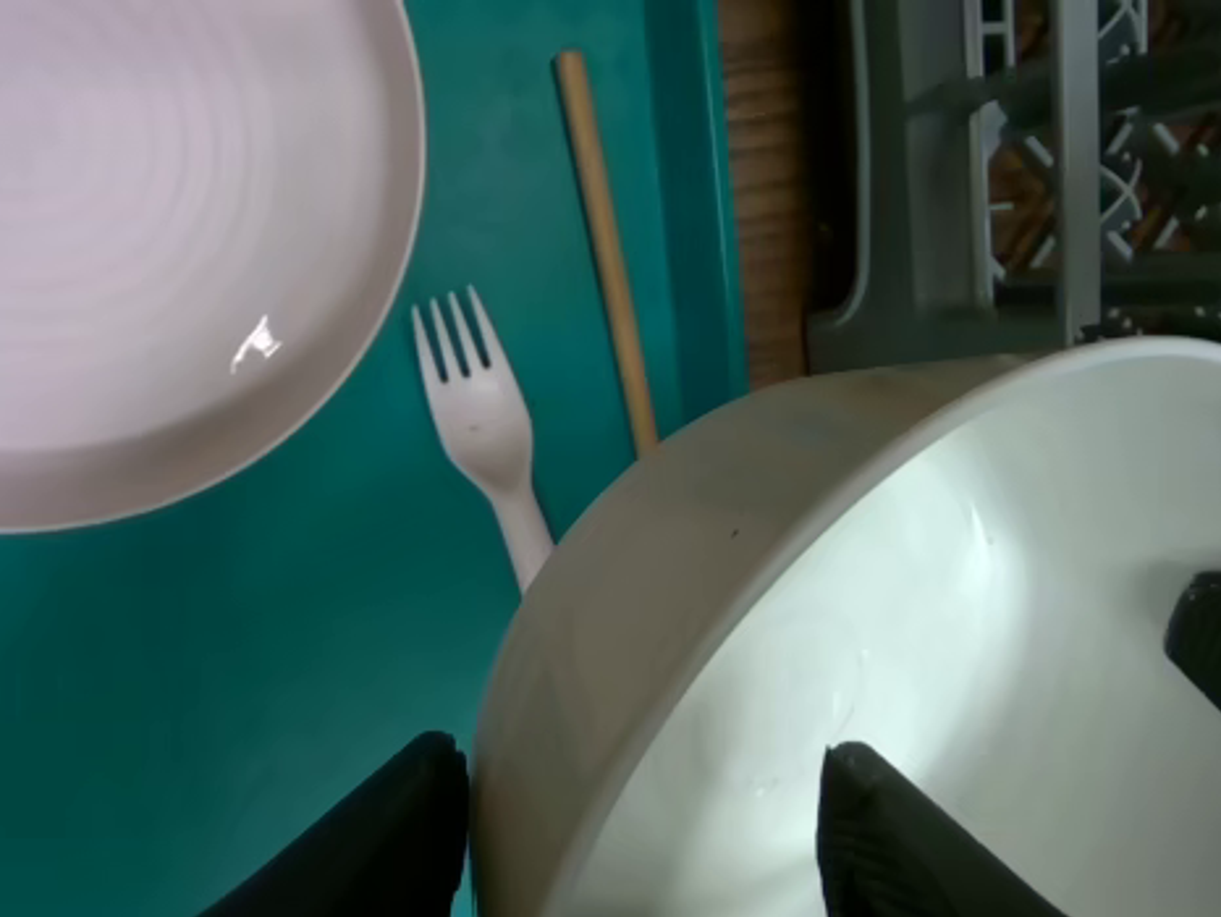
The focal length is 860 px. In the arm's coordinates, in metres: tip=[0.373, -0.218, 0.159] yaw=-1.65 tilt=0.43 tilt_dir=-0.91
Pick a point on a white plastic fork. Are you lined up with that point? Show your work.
White plastic fork: at (478, 407)
Going straight down, the gripper lands at: (465, 498)
Offset right in the image ≈ 0.003 m
Offset up in the image ≈ 0.026 m
Image right, in the arm's axes = (cos(yaw), sin(yaw)) = (cos(-1.65), sin(-1.65)) = (-0.079, -0.997)
Image up, in the arm's axes = (-sin(yaw), cos(yaw)) = (0.997, -0.079)
Move = offset right × image right + offset up × image up = 0.003 × (-0.079, -0.997) + 0.026 × (0.997, -0.079) = (0.026, -0.005) m
Goal = tip + move = (0.373, -0.218) + (0.026, -0.005) = (0.399, -0.223) m
Distance to move = √(0.026² + (-0.005)²) = 0.026 m
Lined up (within 0.02 m)? 0.026 ≥ 0.02, so no
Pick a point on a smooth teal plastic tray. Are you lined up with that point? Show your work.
Smooth teal plastic tray: at (106, 695)
Going straight down, the gripper lands at: (465, 498)
Offset right in the image ≈ -0.096 m
Offset up in the image ≈ -0.050 m
Image right, in the arm's axes = (cos(yaw), sin(yaw)) = (cos(-1.65), sin(-1.65)) = (-0.079, -0.997)
Image up, in the arm's axes = (-sin(yaw), cos(yaw)) = (0.997, -0.079)
Move = offset right × image right + offset up × image up = -0.096 × (-0.079, -0.997) + (-0.050) × (0.997, -0.079) = (-0.042, 0.100) m
Goal = tip + move = (0.373, -0.218) + (-0.042, 0.100) = (0.331, -0.118) m
Distance to move = √((-0.042)² + 0.100²) = 0.108 m
Lined up (within 0.02 m)? 0.108 ≥ 0.02, so no
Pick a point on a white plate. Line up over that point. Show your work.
White plate: at (116, 171)
Going straight down, the gripper lands at: (465, 498)
Offset right in the image ≈ -0.082 m
Offset up in the image ≈ 0.085 m
Image right, in the arm's axes = (cos(yaw), sin(yaw)) = (cos(-1.65), sin(-1.65)) = (-0.079, -0.997)
Image up, in the arm's axes = (-sin(yaw), cos(yaw)) = (0.997, -0.079)
Move = offset right × image right + offset up × image up = -0.082 × (-0.079, -0.997) + 0.085 × (0.997, -0.079) = (0.091, 0.075) m
Goal = tip + move = (0.373, -0.218) + (0.091, 0.075) = (0.464, -0.143) m
Distance to move = √(0.091² + 0.075²) = 0.118 m
Already lined up (within 0.02 m)? 0.118 ≥ 0.02, so no
